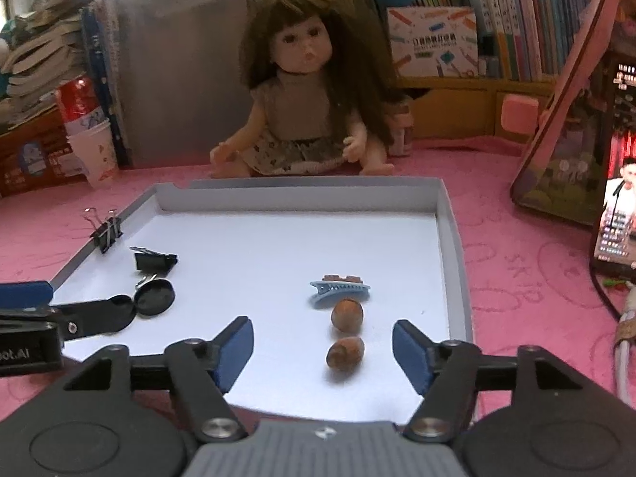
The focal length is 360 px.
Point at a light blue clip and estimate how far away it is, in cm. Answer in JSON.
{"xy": [326, 288], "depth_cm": 23.8}
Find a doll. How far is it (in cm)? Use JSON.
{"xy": [318, 73], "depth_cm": 37.3}
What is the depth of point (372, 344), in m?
0.21
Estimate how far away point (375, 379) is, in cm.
18.8
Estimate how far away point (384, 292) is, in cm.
24.3
